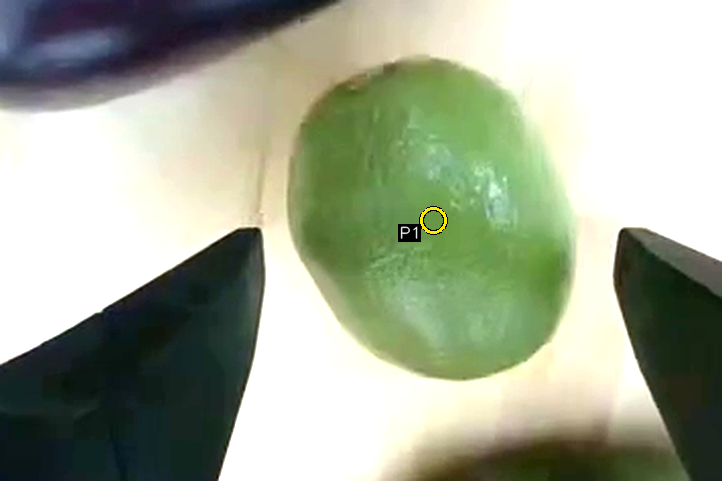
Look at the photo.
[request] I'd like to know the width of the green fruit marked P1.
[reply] around 44 millimeters
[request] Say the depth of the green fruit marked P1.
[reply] around 100 millimeters
